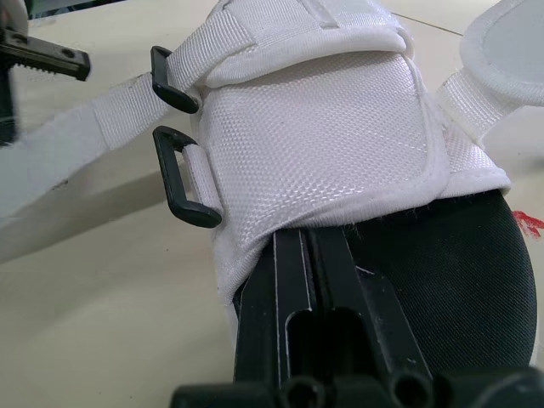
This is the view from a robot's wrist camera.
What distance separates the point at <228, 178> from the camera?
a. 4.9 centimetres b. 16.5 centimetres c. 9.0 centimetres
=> c
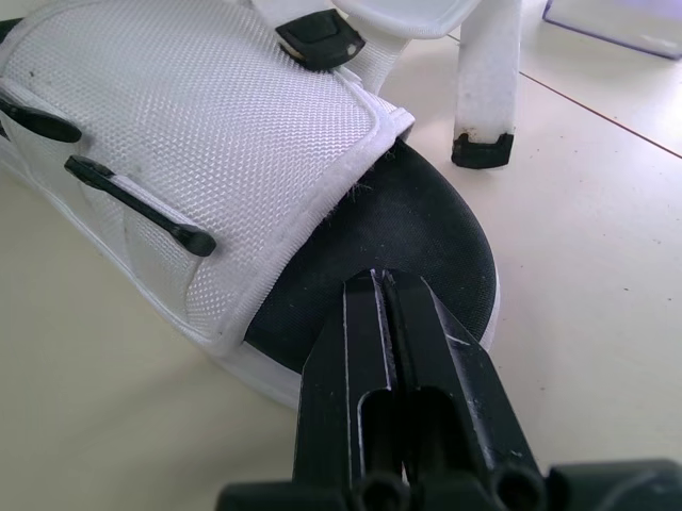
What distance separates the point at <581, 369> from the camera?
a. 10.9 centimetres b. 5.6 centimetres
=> a
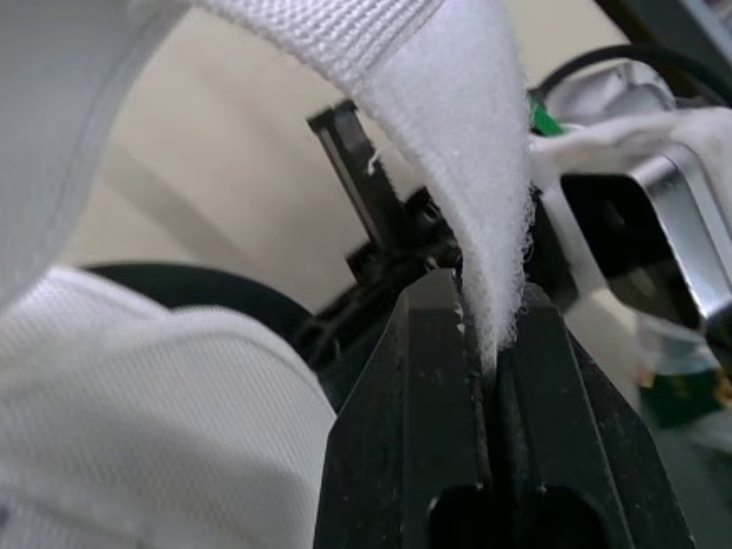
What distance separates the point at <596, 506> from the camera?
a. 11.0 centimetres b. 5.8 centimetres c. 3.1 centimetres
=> b
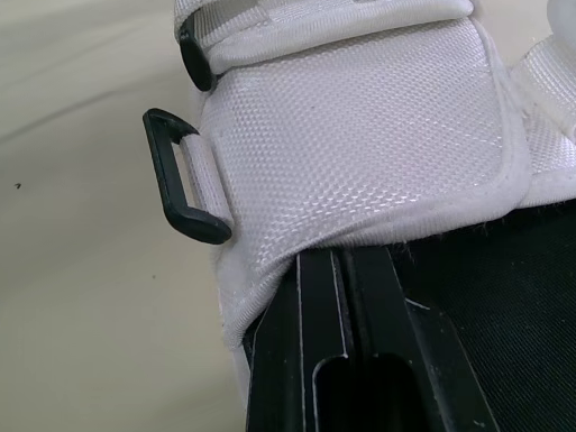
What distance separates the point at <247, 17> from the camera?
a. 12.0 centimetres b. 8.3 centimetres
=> a
